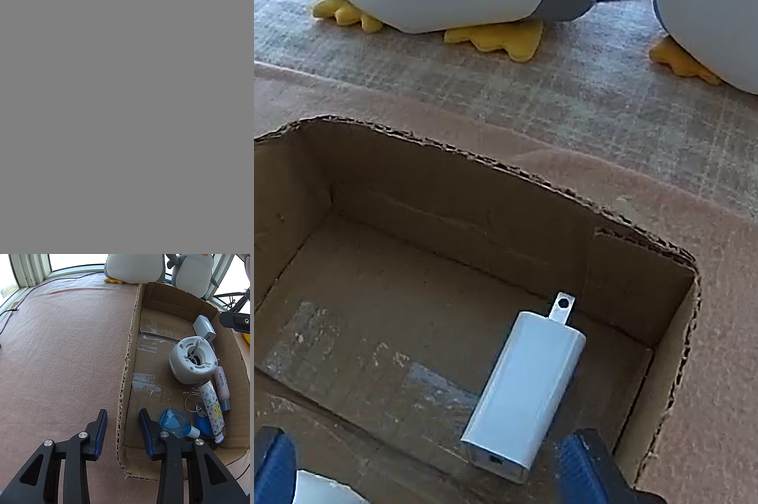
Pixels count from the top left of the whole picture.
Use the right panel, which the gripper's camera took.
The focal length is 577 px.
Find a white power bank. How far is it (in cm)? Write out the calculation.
Location: (527, 391)
Edge pixels: (492, 366), (562, 398)
Size in pixels = √((562 - 492)² + (398 - 366)²) = 77 px
True size ≈ 2.3 cm
Depth = focal length × true size / size in pixels = 577 × 2.3 / 77 = 17.2 cm
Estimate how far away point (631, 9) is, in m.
0.315
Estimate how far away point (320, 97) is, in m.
0.308
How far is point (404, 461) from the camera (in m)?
0.203
